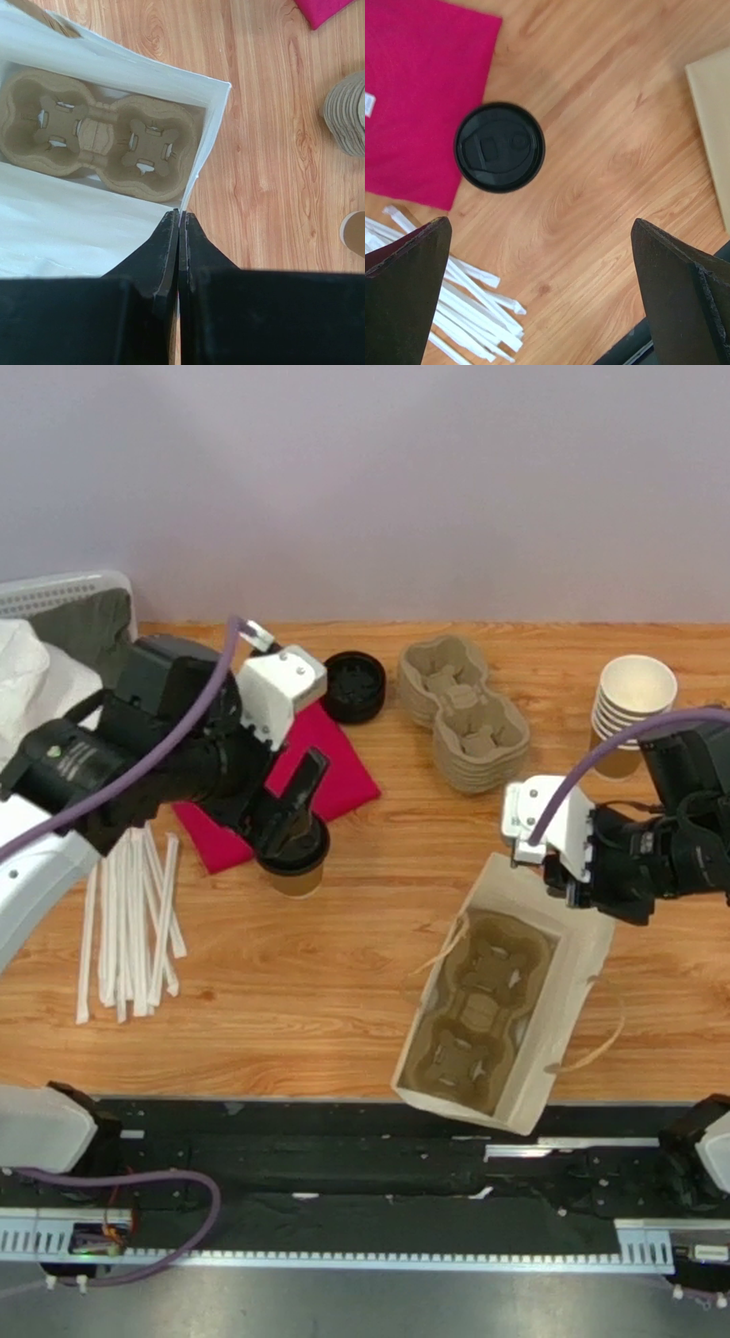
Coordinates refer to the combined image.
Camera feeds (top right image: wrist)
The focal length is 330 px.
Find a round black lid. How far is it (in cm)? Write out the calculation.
Location: (500, 147)
Endpoints: (454, 147), (545, 147)
Size in the image = 545 - 454 = 91 px
Real size ~ 8.4 cm
Depth = focal length * real size / size in the image = 330 * 8.4 / 91 = 30.5 cm
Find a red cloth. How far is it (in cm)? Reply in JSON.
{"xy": [385, 99], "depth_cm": 39.1}
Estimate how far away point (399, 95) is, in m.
0.391
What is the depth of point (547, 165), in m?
0.410
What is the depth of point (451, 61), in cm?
38.5
